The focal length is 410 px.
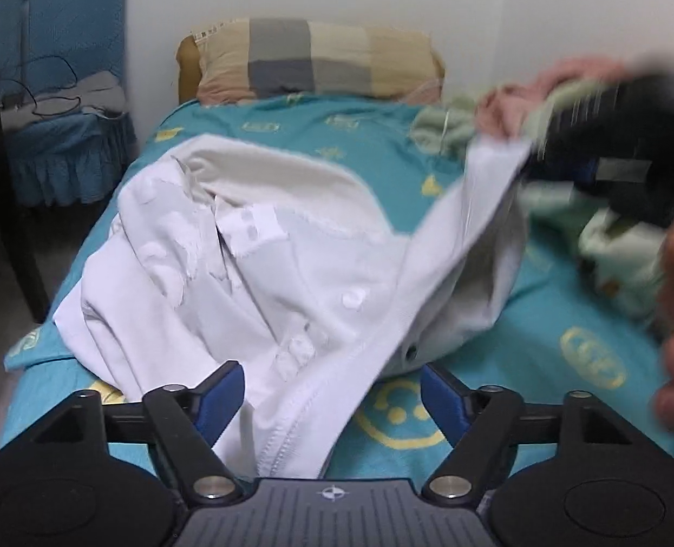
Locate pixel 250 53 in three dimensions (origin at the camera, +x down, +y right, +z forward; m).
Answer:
(-0.593, -0.233, 0.960)

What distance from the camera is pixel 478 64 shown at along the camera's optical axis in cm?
132.0

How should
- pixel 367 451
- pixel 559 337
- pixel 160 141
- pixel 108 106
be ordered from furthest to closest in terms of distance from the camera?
pixel 108 106 → pixel 160 141 → pixel 559 337 → pixel 367 451

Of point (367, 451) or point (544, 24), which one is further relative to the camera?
point (544, 24)

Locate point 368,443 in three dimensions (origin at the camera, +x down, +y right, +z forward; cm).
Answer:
(10.5, 2.0, 23.3)

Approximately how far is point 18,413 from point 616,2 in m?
1.417

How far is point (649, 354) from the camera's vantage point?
1.142ft

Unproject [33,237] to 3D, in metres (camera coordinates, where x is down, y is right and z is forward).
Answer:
(-0.120, -1.004, 1.062)

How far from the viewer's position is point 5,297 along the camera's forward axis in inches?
33.15

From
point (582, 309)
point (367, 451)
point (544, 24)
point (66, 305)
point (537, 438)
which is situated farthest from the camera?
point (544, 24)

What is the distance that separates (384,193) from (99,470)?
531mm

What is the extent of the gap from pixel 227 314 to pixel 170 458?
0.191 metres

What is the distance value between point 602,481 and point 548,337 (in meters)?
0.324

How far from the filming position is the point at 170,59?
3.633 ft

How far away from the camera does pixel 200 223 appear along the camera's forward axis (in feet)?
0.957

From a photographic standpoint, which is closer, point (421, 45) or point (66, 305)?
point (66, 305)

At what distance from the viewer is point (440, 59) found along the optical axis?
1.215m

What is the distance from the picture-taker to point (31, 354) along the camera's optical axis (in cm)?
26.9

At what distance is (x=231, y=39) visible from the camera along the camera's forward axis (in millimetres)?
974

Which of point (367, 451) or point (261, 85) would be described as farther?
point (261, 85)

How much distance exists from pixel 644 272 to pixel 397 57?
977mm

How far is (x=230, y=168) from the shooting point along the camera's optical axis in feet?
1.364

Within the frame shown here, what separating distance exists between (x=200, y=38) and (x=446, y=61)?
85.6 cm
